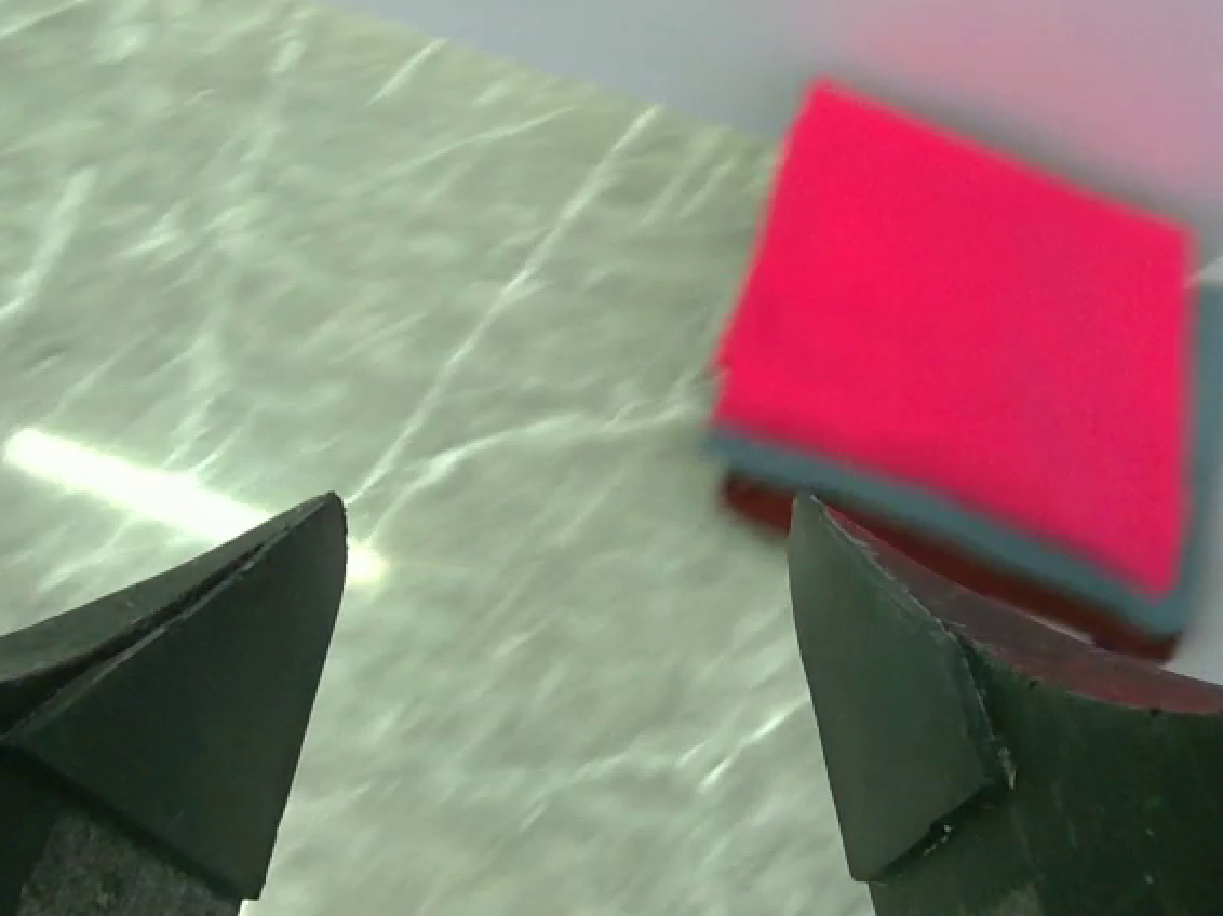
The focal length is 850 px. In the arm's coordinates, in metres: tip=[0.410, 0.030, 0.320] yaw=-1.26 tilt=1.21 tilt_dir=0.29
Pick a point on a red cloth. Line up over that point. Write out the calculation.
Red cloth: pixel (958, 325)
Spot straight below the gripper: (558, 642)
Offset right in the picture ≈ 0.204 m
Offset up in the picture ≈ 0.157 m
Picture right, in the arm's axes = (cos(yaw), sin(yaw)) = (cos(-1.26), sin(-1.26)) = (0.306, -0.952)
Picture up, in the arm's axes = (-sin(yaw), cos(yaw)) = (0.952, 0.306)
Move = offset right × picture right + offset up × picture up = 0.204 × (0.306, -0.952) + 0.157 × (0.952, 0.306) = (0.212, -0.146) m
New position = tip + move = (0.410, 0.030) + (0.212, -0.146) = (0.622, -0.116) m
Distance to move = √(0.212² + (-0.146)²) = 0.257 m
Lined up already (within 0.02 m)? 0.257 ≥ 0.02, so no
